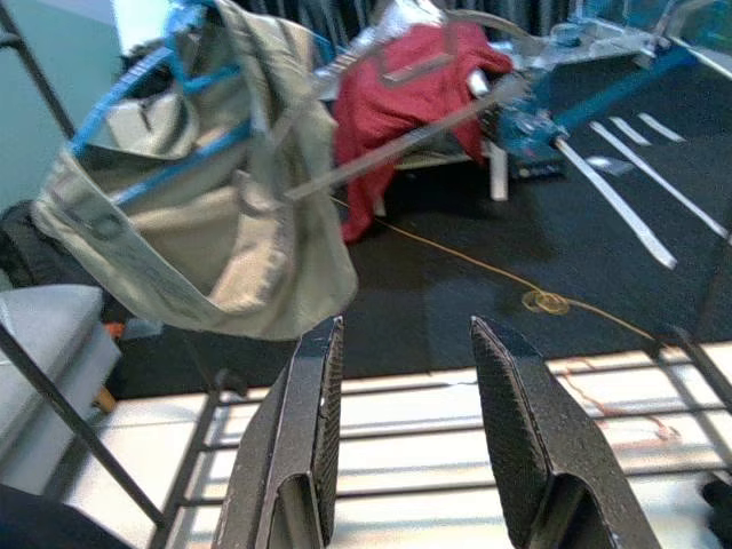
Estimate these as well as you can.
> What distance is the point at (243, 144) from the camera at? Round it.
0.43 metres.
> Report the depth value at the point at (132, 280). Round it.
0.39 metres.
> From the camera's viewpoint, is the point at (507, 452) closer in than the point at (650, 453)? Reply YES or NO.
YES.
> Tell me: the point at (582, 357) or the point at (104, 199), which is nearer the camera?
The point at (104, 199).
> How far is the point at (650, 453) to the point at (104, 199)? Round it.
0.99 metres.
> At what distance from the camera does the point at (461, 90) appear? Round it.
1.37 metres.
